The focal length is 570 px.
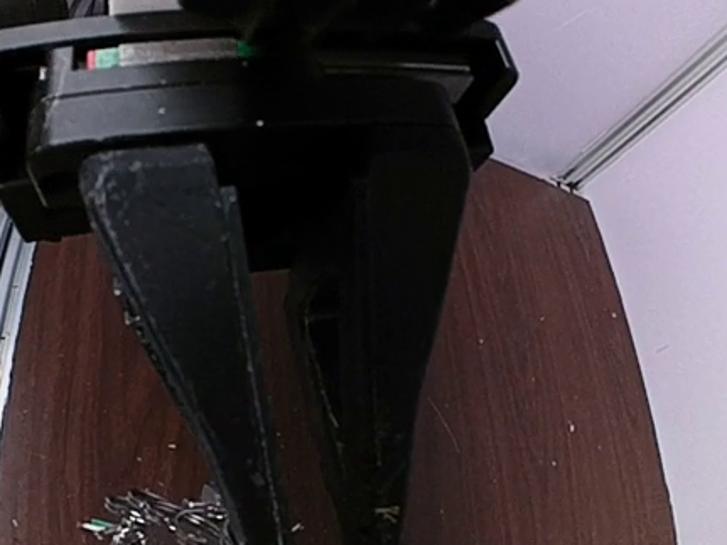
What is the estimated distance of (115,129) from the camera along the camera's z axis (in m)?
0.075

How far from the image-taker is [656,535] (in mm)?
558

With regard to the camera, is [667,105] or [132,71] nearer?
[132,71]

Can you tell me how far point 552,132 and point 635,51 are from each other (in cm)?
17.5

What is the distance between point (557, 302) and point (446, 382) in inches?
8.84

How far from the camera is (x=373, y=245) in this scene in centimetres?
8.7

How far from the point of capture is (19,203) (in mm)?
90

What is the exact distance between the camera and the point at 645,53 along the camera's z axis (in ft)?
2.208

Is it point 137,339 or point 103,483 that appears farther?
point 137,339

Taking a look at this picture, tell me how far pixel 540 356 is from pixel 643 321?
226mm

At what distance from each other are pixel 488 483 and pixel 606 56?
0.555 metres

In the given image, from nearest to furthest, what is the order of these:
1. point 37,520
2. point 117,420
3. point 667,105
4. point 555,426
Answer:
point 37,520, point 117,420, point 555,426, point 667,105

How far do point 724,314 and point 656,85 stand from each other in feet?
1.103

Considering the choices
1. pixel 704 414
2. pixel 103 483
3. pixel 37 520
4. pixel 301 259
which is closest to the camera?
pixel 301 259

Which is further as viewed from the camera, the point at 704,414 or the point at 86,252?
the point at 704,414

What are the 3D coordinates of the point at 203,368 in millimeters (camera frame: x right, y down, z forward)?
(-23, 14, 78)

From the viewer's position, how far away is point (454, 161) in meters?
0.092

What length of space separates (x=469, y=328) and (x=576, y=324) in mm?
180

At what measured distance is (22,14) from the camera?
0.303 metres

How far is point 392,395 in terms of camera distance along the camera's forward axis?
0.292ft

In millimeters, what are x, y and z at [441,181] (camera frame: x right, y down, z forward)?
(13, -15, 91)

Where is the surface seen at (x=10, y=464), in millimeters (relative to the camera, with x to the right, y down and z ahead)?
(-220, 117, 295)

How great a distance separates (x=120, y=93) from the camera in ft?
0.253
